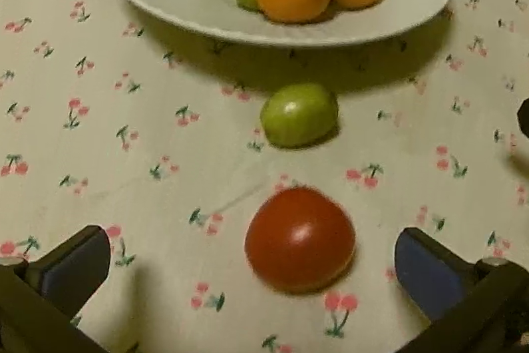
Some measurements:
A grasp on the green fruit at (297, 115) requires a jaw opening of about 1.4 inches.
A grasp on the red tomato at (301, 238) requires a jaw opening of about 1.5 inches.
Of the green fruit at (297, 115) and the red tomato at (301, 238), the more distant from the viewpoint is the green fruit.
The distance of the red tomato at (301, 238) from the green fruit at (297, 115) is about 2.6 inches.
